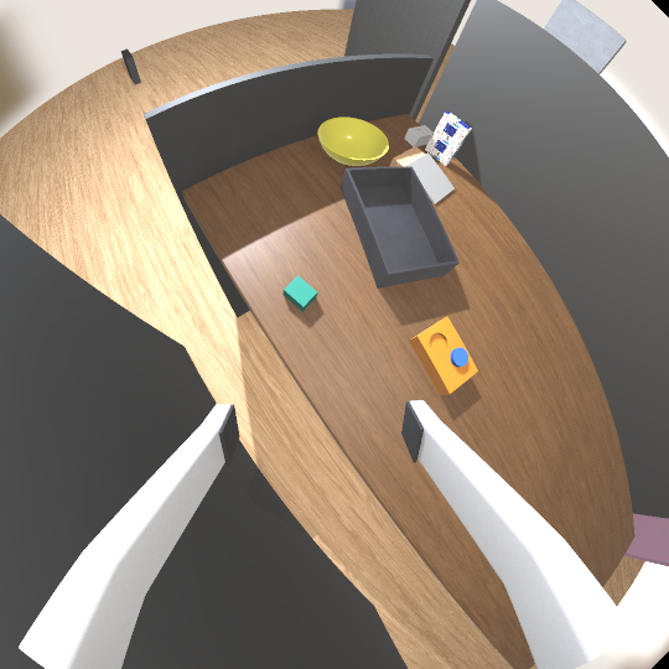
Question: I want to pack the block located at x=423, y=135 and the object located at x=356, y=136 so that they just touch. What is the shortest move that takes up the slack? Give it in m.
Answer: approximately 0.10 meters

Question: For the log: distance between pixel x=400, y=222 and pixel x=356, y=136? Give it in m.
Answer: approximately 0.24 meters

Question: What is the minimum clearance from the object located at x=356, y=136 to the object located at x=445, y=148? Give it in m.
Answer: approximately 0.13 meters

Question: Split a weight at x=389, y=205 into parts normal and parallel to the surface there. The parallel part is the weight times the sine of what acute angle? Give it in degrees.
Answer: approximately 0°

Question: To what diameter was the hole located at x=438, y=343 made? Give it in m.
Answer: approximately 0.03 meters

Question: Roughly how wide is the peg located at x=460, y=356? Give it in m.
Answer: approximately 0.03 meters

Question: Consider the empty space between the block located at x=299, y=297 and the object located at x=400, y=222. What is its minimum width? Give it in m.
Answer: approximately 0.10 meters

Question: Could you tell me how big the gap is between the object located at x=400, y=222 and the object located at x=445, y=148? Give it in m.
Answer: approximately 0.16 meters

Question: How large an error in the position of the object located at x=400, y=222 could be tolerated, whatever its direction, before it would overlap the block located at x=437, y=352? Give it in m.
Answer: approximately 0.08 meters

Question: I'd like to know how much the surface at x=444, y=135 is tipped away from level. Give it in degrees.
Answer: approximately 90°

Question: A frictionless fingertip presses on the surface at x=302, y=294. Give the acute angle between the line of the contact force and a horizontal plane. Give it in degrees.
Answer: approximately 89°

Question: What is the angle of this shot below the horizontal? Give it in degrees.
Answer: approximately 74°

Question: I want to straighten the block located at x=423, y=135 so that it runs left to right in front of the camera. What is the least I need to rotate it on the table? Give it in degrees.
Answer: approximately 35°

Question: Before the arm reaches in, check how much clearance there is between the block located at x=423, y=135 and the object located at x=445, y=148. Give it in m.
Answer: approximately 0.01 meters

